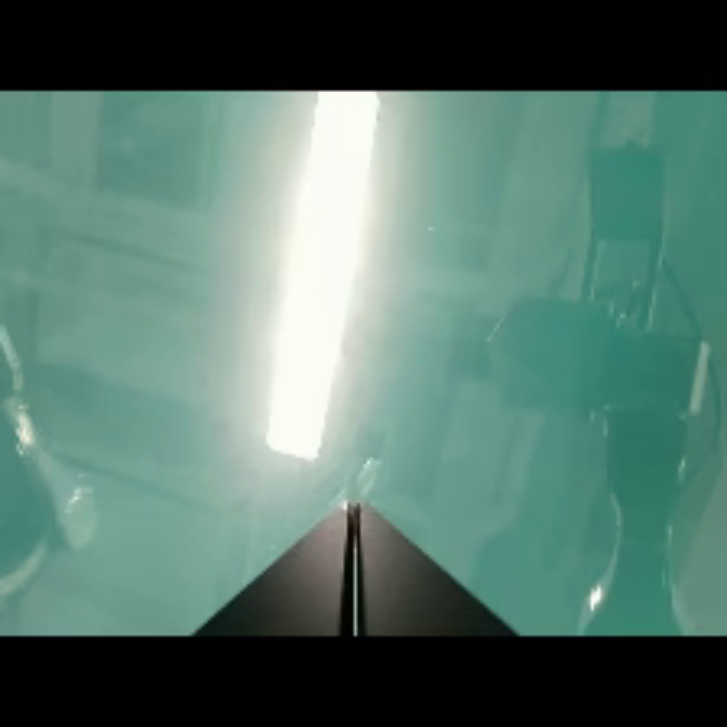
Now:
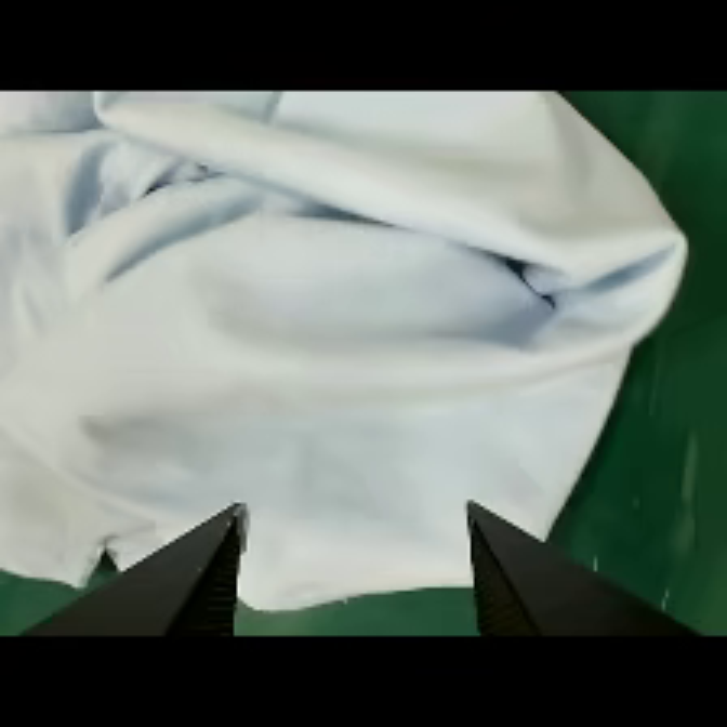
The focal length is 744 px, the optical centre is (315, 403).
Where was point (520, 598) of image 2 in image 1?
on the gripper
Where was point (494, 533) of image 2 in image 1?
on the gripper
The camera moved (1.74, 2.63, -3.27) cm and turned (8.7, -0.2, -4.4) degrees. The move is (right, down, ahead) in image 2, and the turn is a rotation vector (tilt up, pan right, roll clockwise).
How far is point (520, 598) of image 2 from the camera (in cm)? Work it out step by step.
Same point in image 1: it moves with the camera, so can't triangulate
Depth by eye ≈ 12.6 cm
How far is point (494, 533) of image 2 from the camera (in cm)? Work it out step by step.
Same point in image 1: it moves with the camera, so can't triangulate
Depth by eye ≈ 14.5 cm
